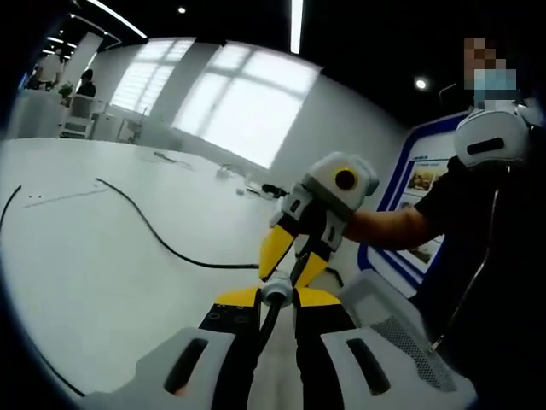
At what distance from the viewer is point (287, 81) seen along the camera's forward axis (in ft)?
6.981

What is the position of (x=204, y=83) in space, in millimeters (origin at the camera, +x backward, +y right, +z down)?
(-2208, -1138, -1950)

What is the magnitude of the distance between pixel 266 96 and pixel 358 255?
8.191 ft

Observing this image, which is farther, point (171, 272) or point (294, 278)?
point (171, 272)

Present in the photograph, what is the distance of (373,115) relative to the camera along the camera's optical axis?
2.047m

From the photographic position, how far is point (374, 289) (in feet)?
0.844

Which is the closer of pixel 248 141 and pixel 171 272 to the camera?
pixel 171 272

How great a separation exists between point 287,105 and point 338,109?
693mm

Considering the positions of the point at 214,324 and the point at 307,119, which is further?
the point at 307,119

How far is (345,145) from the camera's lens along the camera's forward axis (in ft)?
7.105

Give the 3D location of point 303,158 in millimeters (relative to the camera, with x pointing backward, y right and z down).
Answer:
(-2259, 351, -620)

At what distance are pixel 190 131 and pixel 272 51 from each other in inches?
71.19

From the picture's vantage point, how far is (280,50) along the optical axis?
2.021 metres

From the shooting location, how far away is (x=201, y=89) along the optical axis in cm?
222.7

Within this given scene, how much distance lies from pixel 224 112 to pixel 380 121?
223.9cm

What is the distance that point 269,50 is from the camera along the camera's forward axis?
206.2 centimetres

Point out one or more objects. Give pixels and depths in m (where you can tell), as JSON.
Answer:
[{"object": "pale wall", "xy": [337, 127], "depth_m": 2.146}, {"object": "strip light", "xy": [296, 22]}]

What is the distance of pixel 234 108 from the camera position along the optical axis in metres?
2.252
